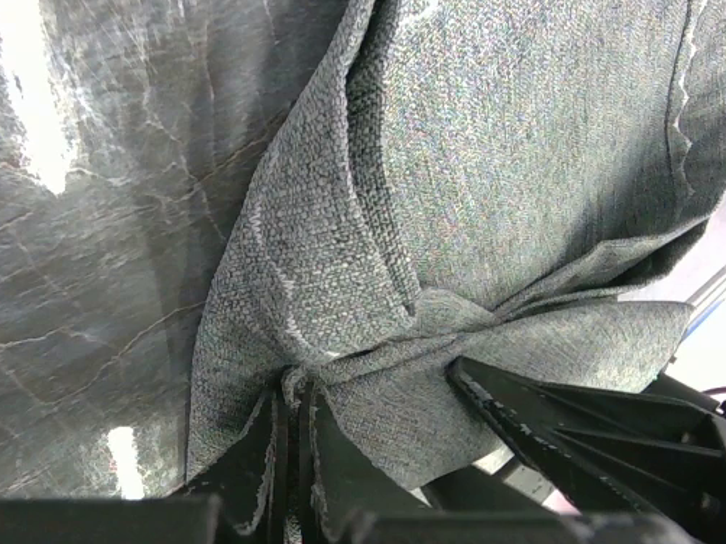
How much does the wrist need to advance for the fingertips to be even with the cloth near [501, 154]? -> The cloth is 6.9 centimeters ahead.
